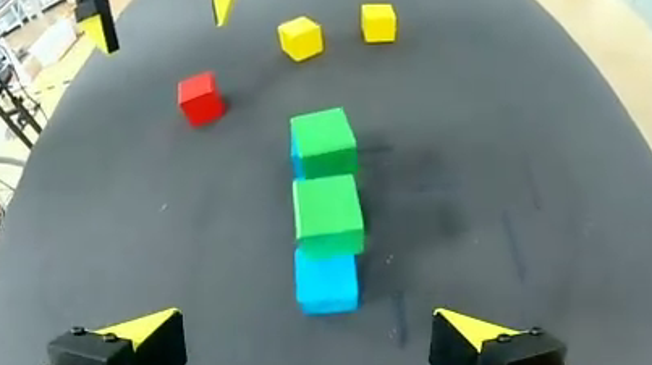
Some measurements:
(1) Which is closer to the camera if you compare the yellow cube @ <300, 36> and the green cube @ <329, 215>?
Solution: green cube
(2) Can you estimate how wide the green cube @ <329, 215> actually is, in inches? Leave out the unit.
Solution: 1.2
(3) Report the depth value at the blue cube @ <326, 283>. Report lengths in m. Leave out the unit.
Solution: 0.166
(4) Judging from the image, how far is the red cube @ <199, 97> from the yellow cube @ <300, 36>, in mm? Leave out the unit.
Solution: 110
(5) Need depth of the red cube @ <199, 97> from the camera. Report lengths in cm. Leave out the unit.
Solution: 25.9
